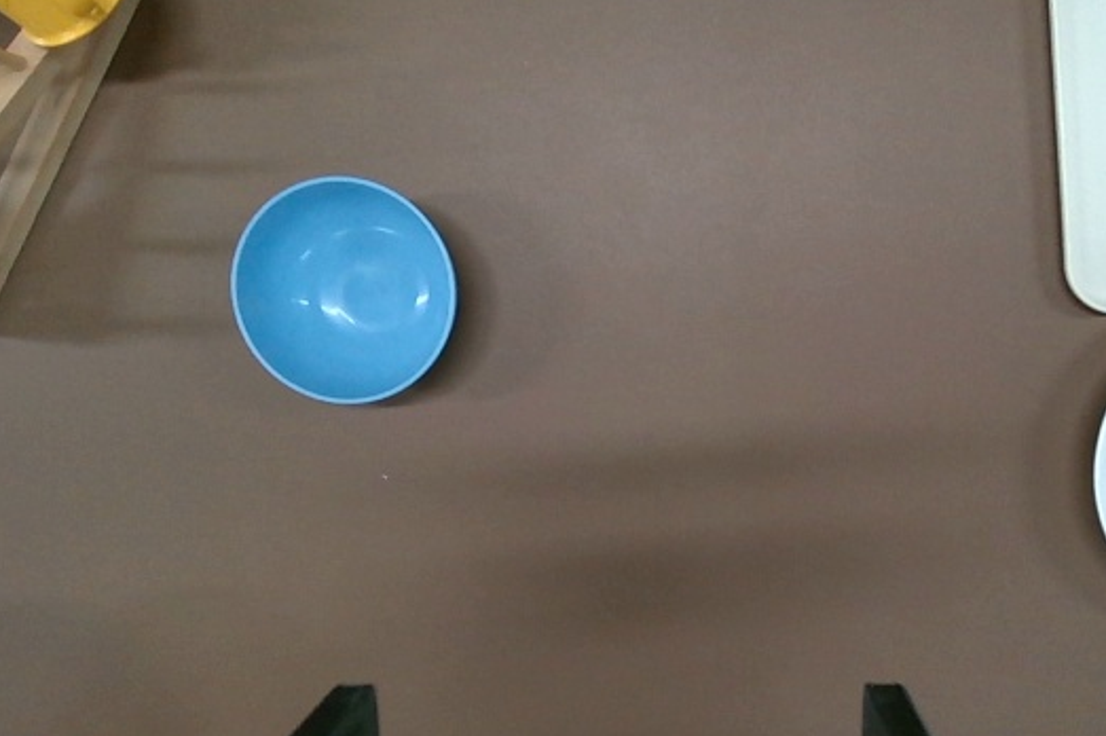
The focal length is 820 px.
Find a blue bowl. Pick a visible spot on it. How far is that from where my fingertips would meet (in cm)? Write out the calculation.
Where the fingertips would meet: pixel (623, 701), depth ≈ 16.4 cm
Blue bowl: pixel (341, 271), depth ≈ 52.0 cm
Ahead = object depth − fingertip depth = 52.0 − 16.4 = 35.6 cm
Right of the fingertips ≈ -20.2 cm
Down from the fingertips ≈ -13.9 cm
Straight-line distance = √(ahead² + right² + down²) = √(35.6² + (-20.2)² + (-13.9)²) = 43.2 cm
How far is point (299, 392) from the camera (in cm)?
54.4
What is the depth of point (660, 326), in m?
0.535
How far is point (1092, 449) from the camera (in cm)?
54.2
